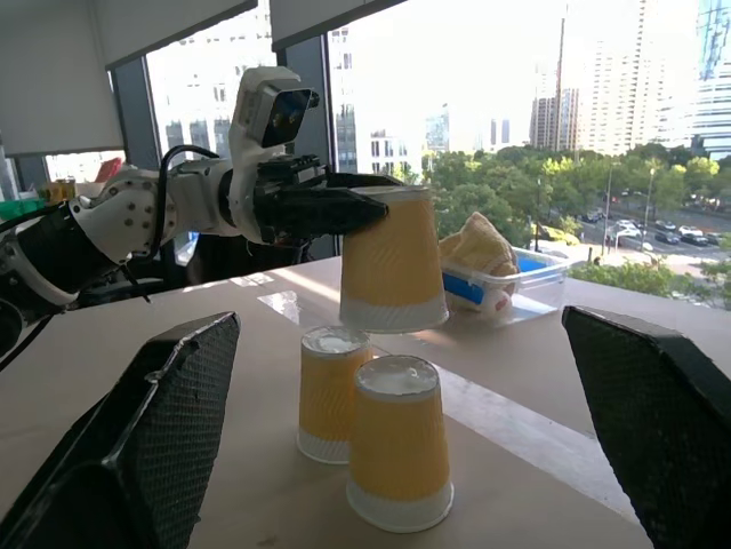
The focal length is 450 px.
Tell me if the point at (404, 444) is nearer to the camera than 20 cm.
Nope
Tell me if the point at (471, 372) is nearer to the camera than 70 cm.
Yep
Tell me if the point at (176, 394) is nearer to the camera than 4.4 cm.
Nope
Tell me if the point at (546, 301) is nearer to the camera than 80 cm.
Yep
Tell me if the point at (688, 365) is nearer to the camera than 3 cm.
Nope
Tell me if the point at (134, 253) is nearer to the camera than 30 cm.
Nope
